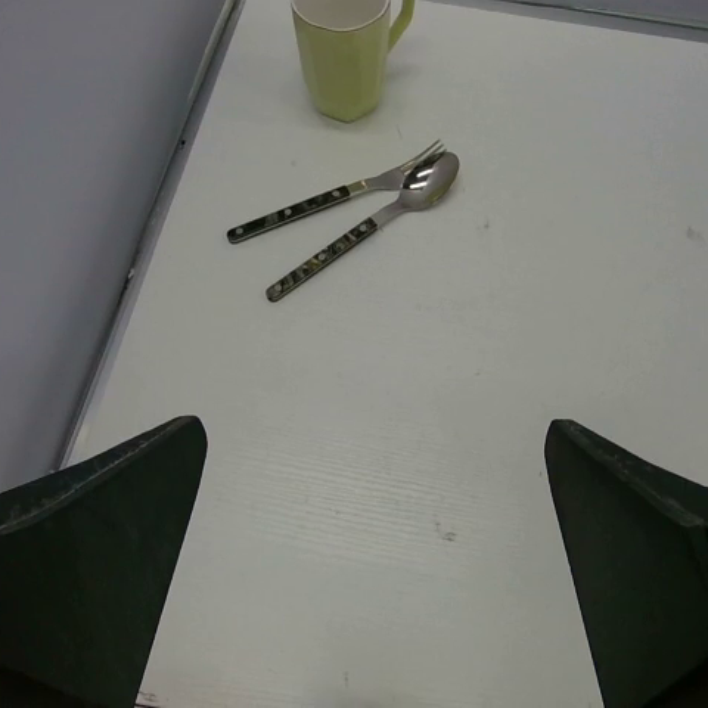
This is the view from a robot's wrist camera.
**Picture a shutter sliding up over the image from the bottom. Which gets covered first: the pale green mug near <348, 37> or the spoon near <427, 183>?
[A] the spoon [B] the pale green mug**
[A]

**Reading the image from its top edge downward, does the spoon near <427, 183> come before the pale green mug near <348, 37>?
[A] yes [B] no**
[B]

